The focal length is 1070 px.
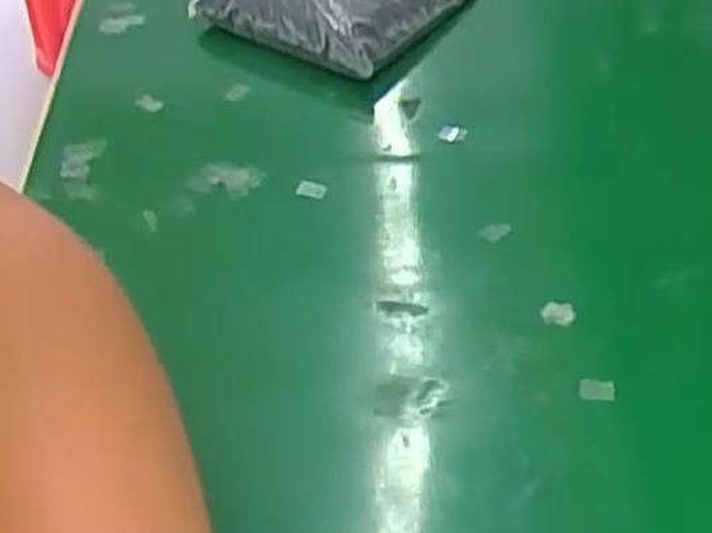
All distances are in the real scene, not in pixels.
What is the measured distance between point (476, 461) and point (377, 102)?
211mm

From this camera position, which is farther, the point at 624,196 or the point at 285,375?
the point at 624,196

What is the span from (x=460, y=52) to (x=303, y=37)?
0.083m

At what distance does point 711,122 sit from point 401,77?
6.03 inches

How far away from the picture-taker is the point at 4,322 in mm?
305

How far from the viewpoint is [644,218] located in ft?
1.489

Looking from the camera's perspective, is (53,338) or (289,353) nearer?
(53,338)

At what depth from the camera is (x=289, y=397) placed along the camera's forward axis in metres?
0.412

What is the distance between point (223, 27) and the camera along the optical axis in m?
0.557

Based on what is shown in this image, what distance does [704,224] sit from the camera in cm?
44.8

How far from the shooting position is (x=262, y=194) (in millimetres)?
482

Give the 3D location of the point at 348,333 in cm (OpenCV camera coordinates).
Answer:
(-0.2, 2.7, 42.6)

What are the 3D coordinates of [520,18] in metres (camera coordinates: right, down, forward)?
(0.089, -0.133, 0.579)

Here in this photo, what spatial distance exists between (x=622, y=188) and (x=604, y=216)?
0.070ft

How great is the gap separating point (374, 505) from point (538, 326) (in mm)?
101

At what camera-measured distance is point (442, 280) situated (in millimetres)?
443

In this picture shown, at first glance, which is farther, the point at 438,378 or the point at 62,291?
the point at 438,378

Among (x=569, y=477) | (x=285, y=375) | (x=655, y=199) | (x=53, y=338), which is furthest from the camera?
(x=655, y=199)

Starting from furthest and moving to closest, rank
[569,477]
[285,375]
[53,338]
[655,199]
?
[655,199] → [285,375] → [569,477] → [53,338]

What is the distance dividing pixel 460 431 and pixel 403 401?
0.025 m

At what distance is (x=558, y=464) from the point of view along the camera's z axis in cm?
37.3

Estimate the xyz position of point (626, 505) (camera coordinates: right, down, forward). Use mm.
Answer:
(92, 81, 356)

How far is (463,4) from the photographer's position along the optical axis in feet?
1.850
